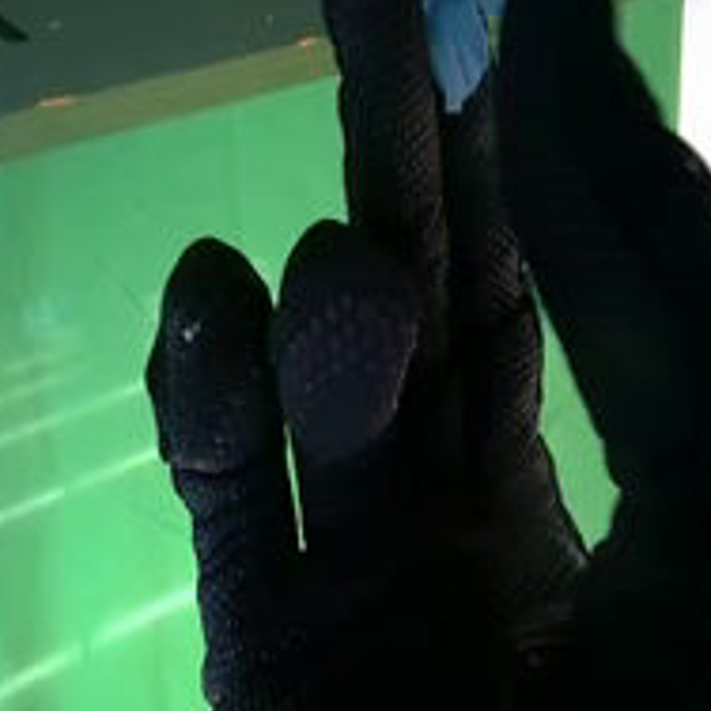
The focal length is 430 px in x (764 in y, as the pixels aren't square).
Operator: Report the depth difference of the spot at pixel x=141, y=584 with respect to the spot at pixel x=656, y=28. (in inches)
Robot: -5.8 inches
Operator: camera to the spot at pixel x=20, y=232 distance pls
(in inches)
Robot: 27.7 inches
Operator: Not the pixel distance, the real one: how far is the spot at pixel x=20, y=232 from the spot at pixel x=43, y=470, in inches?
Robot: 9.0 inches
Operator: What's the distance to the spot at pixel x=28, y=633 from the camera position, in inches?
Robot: 30.5 inches
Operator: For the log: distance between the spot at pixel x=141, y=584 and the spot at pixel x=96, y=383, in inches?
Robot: 9.1 inches
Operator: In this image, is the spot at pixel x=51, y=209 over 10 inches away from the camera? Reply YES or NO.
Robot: YES
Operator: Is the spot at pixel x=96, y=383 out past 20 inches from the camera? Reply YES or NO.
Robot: YES
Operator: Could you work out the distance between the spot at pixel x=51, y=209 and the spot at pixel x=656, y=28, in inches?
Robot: 49.6 inches
